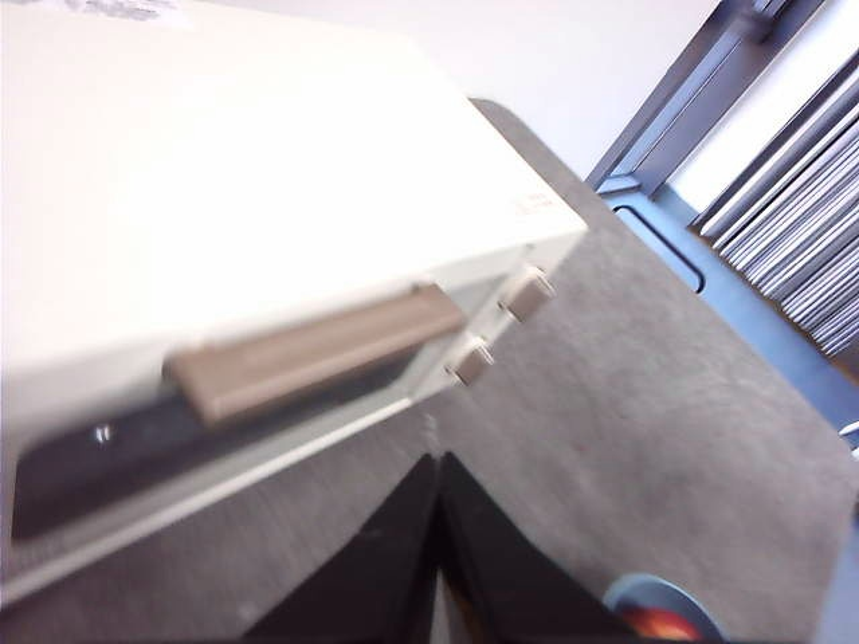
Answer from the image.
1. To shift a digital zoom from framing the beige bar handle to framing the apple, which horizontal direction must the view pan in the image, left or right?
right
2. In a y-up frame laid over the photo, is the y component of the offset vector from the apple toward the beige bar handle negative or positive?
positive
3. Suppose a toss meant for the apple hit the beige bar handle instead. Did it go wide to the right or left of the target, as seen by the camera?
left
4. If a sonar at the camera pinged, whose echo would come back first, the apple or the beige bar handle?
the beige bar handle
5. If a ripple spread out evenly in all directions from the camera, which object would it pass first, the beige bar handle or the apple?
the beige bar handle
